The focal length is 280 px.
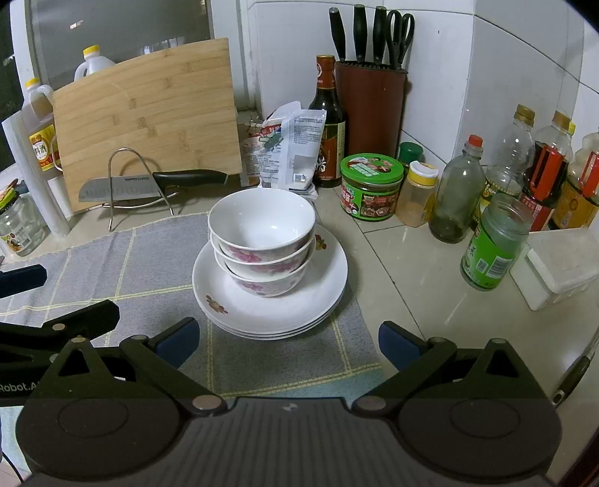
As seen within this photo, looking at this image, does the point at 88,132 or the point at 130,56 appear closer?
the point at 88,132

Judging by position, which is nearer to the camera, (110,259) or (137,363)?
(137,363)

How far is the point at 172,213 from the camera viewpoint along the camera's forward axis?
1.509 ft

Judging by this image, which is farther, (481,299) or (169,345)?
(481,299)

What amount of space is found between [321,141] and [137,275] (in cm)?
36.1

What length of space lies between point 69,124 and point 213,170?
310 mm

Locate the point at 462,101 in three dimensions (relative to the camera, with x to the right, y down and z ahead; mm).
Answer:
(247, -221, 295)

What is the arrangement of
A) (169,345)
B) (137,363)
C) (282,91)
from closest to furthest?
1. (137,363)
2. (169,345)
3. (282,91)

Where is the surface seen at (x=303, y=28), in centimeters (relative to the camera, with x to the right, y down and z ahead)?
(2.6, -42.3, 38.8)

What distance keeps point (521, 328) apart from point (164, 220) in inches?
23.66

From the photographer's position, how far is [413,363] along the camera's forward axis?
7.6 cm

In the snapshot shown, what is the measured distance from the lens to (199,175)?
0.434 m

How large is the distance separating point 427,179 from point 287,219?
23.0 cm

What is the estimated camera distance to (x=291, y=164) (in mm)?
459

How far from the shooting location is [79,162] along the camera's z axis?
1.267 ft

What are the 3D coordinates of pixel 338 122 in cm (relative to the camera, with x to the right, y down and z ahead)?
(8.2, -22.4, 42.2)

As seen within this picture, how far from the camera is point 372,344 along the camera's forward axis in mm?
292

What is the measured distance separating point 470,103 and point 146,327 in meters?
0.539

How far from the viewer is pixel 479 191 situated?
1.069 ft

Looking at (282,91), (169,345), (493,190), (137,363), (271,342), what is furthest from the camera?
(282,91)

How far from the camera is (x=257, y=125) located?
1.552ft

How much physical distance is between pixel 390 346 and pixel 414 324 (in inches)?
8.42

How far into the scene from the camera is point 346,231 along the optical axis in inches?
16.71
